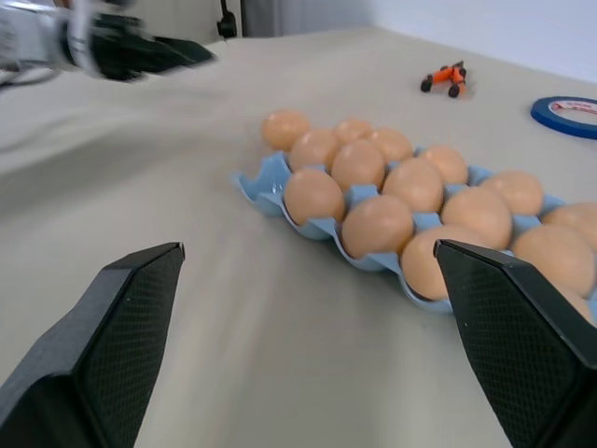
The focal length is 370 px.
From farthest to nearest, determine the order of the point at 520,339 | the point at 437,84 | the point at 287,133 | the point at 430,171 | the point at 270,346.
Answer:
the point at 437,84, the point at 287,133, the point at 430,171, the point at 270,346, the point at 520,339

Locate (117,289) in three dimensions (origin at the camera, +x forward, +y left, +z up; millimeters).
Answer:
(68, 33, -12)

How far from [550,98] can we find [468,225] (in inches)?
15.53

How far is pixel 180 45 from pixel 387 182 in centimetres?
24.0

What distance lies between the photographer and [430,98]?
1.664 ft

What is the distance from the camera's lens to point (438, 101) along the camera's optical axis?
19.73 inches

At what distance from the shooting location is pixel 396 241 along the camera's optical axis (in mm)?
217

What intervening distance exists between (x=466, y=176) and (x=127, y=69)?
31.6cm

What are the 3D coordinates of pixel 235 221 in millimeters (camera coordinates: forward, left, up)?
(289, 46, 1)

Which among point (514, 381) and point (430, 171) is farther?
point (430, 171)

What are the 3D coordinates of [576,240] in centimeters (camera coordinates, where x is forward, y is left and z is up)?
(20.6, -16.0, -1.0)

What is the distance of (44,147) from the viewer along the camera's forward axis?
1.303 ft

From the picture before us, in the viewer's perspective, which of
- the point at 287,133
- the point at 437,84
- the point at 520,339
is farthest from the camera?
the point at 437,84

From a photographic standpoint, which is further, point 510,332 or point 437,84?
point 437,84

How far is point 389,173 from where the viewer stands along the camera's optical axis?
285 mm

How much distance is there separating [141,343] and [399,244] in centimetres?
17.2

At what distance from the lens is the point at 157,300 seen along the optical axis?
8.3 cm

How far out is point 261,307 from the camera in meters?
0.22

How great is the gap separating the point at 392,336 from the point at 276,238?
10.9 centimetres

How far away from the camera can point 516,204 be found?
0.802 ft

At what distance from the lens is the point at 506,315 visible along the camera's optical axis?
7.1 centimetres

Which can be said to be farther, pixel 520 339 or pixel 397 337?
pixel 397 337
